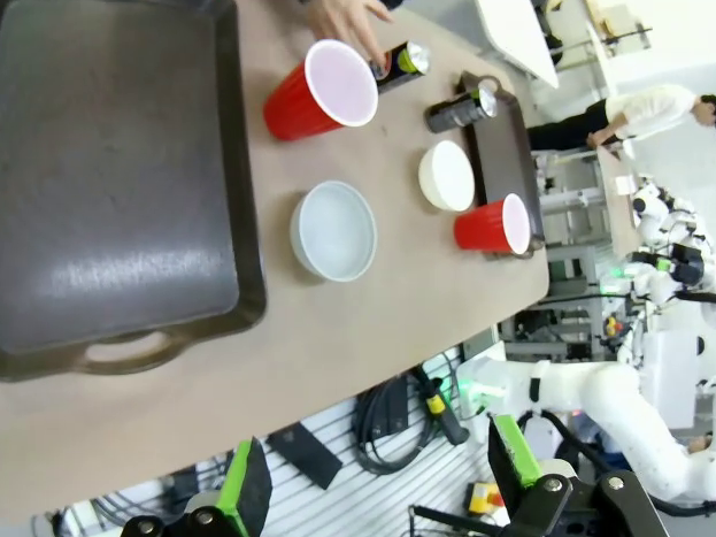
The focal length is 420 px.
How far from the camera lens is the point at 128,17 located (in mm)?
338

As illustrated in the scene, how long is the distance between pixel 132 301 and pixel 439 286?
515 mm

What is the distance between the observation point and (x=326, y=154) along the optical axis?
54.8 cm

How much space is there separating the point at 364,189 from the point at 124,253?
0.353m

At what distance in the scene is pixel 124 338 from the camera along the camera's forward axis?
341 millimetres

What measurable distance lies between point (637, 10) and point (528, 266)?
3.580 meters

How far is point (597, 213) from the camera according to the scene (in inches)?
114.39

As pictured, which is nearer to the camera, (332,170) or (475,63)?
(332,170)

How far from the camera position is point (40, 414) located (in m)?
0.269

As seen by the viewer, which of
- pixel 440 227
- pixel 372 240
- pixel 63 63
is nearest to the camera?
pixel 63 63

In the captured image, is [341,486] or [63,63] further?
[341,486]

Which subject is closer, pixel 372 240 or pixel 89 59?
pixel 89 59

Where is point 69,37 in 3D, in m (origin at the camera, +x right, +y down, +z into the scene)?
(-0.280, -0.229, 0.291)

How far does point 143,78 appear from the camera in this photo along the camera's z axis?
36.1cm

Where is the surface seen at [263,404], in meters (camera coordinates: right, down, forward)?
(-0.108, 0.156, 0.454)

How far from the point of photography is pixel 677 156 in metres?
2.798

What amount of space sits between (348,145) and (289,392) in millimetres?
347

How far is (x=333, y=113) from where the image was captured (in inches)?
15.84

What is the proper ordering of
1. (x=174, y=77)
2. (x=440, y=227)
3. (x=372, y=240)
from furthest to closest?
(x=440, y=227) → (x=372, y=240) → (x=174, y=77)

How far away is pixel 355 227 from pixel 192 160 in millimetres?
221

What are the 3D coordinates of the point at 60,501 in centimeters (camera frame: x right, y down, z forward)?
(-26.9, 21.0, 26.4)

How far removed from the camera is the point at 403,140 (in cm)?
67.6

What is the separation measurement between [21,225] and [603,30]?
14.039 feet
